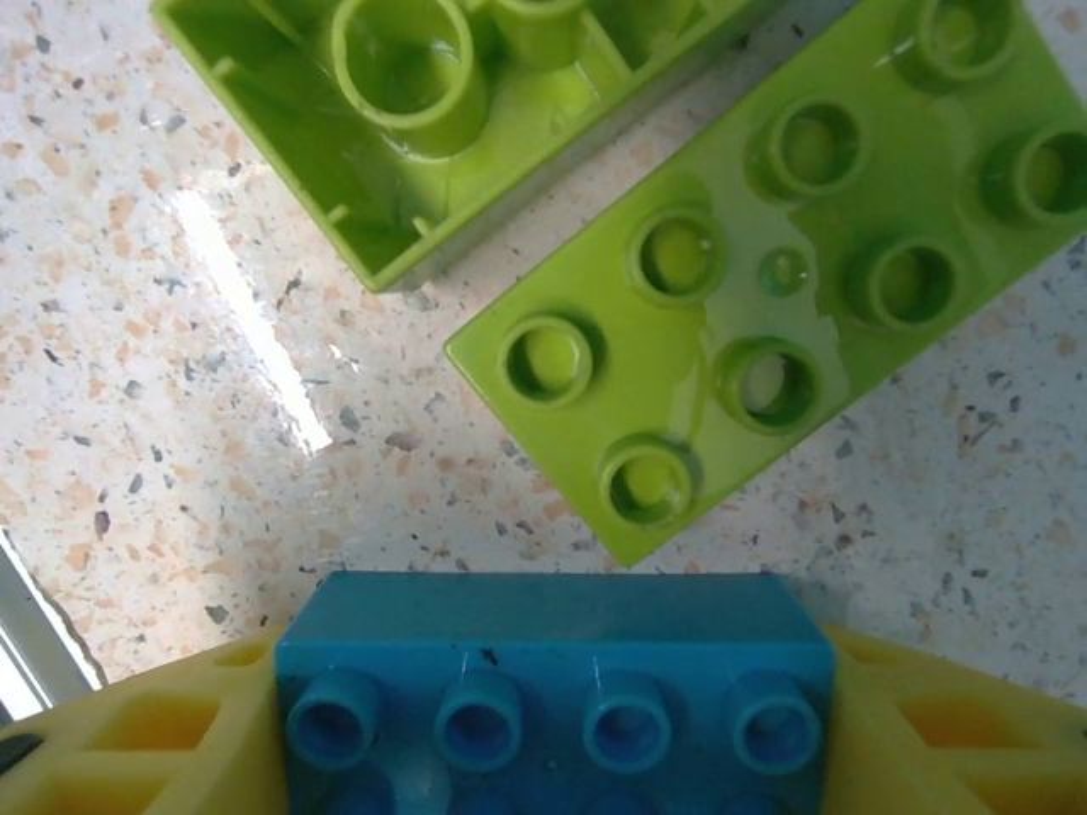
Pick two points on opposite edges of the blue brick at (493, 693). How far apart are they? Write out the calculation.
Actual size ≈ 6.1 cm
Edge pixels: (281, 693), (831, 693)
Size in pixels = 831 - 281 = 550 px
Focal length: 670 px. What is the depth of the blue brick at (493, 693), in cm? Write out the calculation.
Depth = focal length · actual size / size in pixels = 670 · 6.1 / 550 = 7.4 cm
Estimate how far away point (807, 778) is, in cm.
7.5
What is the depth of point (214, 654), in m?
0.08
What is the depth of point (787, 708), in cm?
7.1
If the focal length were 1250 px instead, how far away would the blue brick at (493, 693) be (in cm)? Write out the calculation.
Depth = focal length · actual size / size in pixels = 1250 · 6.1 / 550 = 13.9 cm
